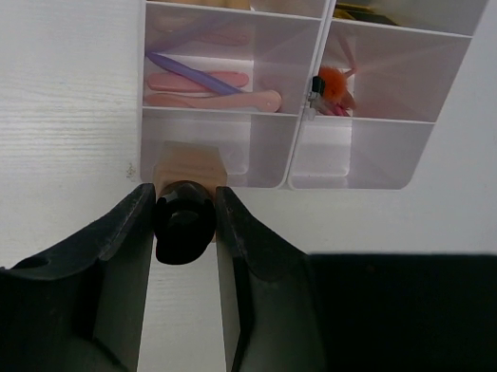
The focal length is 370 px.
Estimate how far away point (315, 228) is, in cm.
32.3
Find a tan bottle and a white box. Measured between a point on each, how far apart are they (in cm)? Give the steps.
Tan bottle: pixel (190, 166), depth ~ 16.1 cm
White box: pixel (393, 158), depth ~ 26.8 cm
Gap in the image plane ~ 14.5 cm
Depth gap = 26.8 - 16.1 = 10.7 cm
Total distance = sqrt(gap in the image plane**2 + depth gap**2) = sqrt(14.5**2 + 10.7**2) = 18.0 cm
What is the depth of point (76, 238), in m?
0.09
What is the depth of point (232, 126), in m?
0.30
